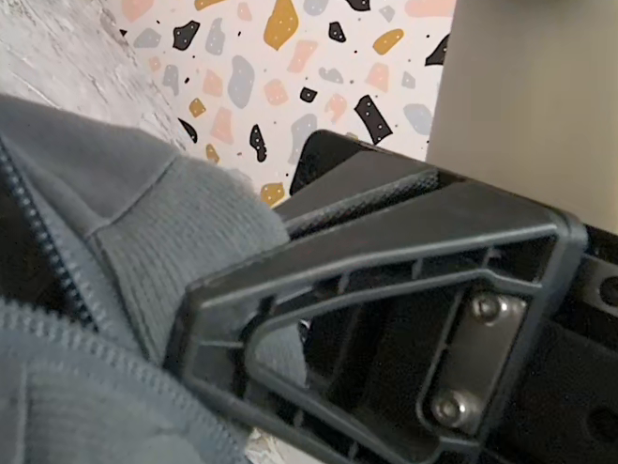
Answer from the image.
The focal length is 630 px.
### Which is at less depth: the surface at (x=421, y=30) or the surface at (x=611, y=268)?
the surface at (x=611, y=268)

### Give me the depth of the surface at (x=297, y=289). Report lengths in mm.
114 millimeters

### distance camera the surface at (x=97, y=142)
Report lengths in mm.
102 millimeters

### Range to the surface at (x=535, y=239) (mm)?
139 millimeters

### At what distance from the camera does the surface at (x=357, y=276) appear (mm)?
122 millimeters

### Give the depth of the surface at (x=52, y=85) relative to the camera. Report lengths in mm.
501 millimeters

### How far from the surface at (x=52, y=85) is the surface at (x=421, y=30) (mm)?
440 millimeters

